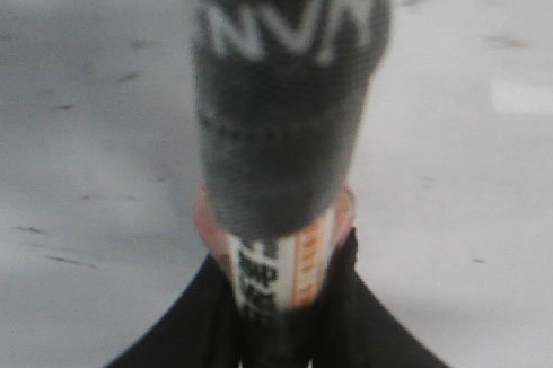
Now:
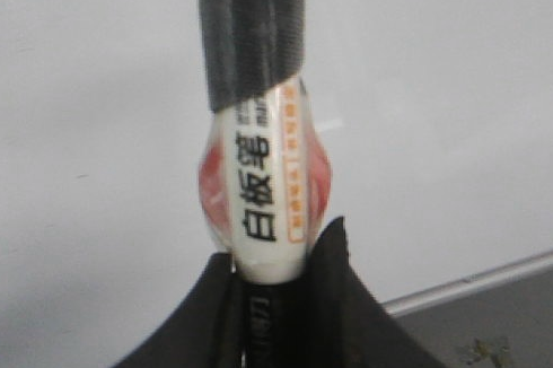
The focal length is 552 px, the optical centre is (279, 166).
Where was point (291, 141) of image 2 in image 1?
moved
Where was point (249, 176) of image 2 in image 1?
moved
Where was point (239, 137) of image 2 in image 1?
moved
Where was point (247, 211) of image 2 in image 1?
moved
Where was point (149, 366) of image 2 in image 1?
on the gripper
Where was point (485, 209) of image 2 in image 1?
out of view
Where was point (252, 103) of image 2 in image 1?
moved
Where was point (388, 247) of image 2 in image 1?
out of view
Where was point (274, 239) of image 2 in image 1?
moved
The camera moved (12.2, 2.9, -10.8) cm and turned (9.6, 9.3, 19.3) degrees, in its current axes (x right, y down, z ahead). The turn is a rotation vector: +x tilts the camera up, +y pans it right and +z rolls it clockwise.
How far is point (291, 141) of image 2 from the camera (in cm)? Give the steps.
In image 1: it moved, so can't triangulate
Depth by eye ≈ 9.2 cm
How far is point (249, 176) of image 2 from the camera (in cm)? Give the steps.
In image 1: it moved, so can't triangulate
Depth by eye ≈ 9.3 cm
